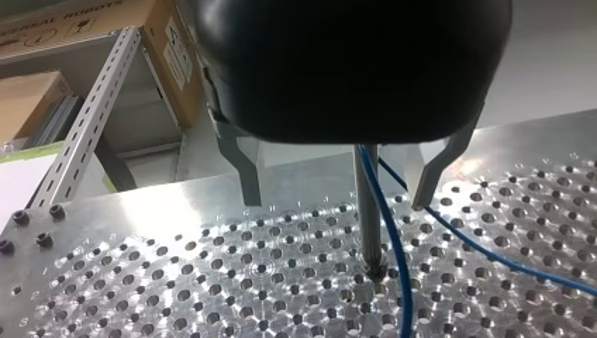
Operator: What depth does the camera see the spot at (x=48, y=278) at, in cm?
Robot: Roughly 29.9 cm.
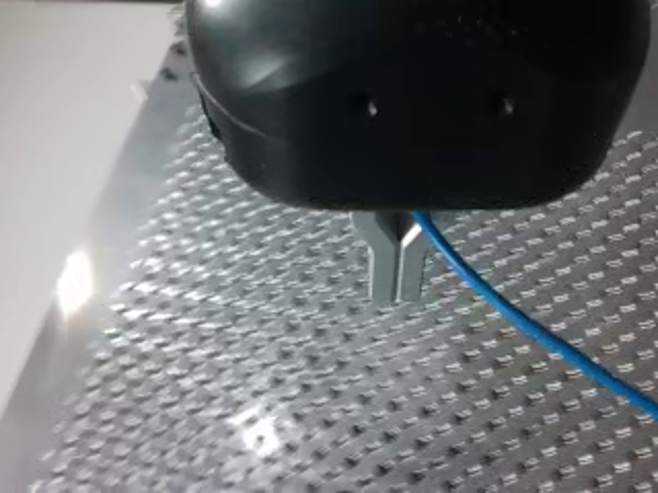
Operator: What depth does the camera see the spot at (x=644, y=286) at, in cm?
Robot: Roughly 39.1 cm.
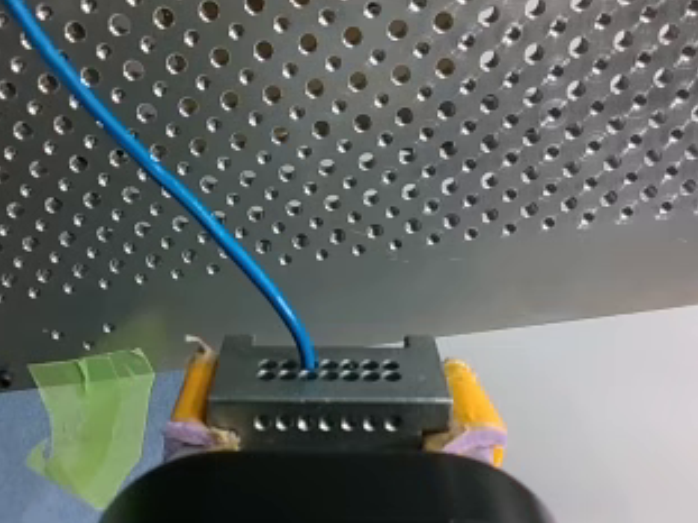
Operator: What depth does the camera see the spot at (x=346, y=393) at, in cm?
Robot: Roughly 11.0 cm.
